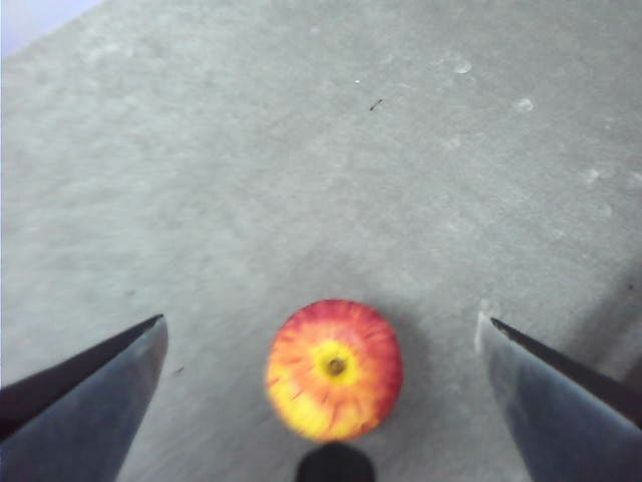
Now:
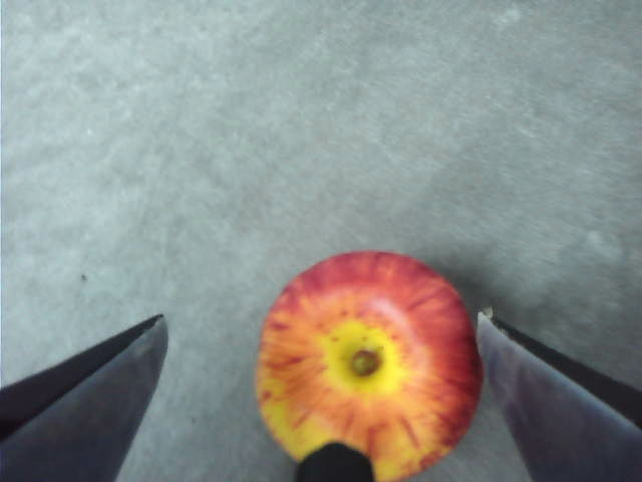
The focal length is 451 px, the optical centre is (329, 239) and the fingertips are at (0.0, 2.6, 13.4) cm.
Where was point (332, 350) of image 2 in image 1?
[318, 357]
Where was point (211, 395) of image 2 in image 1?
[222, 383]
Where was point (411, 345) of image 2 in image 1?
[364, 359]
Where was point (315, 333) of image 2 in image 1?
[309, 346]
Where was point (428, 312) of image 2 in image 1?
[376, 341]
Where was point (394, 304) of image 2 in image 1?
[357, 334]
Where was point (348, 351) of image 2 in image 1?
[327, 359]
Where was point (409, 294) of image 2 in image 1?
[366, 329]
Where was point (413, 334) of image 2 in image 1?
[366, 353]
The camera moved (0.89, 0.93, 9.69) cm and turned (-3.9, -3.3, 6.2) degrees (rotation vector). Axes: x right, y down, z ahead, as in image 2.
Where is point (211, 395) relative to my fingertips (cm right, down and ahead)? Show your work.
Match in image 1: (222, 383)
Lens distortion: small
Corrected for the turn = (222, 383) rotated by (3.9, 3.3, -6.2) degrees = (265, 357)
Disparity in x = 265 - 211 = 54 px
Pixels from centre = 265 - 329 = -64 px
Depth = (focal length · move right - pixels from centre · move ahead) / disparity = (451 · 0.89 - (-64) · 9.69) / 54 = (401.39 - (-620.16)) / 54 = 1021.55 / 54 = 18.9 cm
Right of the camera = (x - centre x) · depth / focal length = (211 - 329) · 18.9 / 451 = -4.9 cm
Down from the camera = (y - centre y) · depth / focal length = (395 - 239) · 18.9 / 451 = 6.5 cm
Offset = (right, down, depth) - fingertips = (-4.9, 6.5, 18.9) - (0.0, 2.6, 13.4) = (-4.9, 3.9, 5.5) cm
Between the fingers? no
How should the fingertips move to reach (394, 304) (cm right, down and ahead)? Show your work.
Match in image 1: (357, 334)
Lens distortion: small
Corrected for the turn = (357, 334) rotated by (3.9, 3.3, -6.2) degrees = (391, 298)
Disparity in y = 298 - 304 = -6 px, too small to triangulate
Depth by eye ≈ 12.9 cm
Right of the camera = (x - centre x) · depth / focal length = (394 - 329) · 12.9 / 451 = 1.9 cm
Down from the camera = (y - centre y) · depth / focal length = (304 - 239) · 12.9 / 451 = 1.9 cm
Offset = (right, down, depth) - fingertips = (1.9, 1.9, 12.9) - (0.0, 2.6, 13.4) = (1.9, -0.7, -0.5) cm
Between the fingers? yes
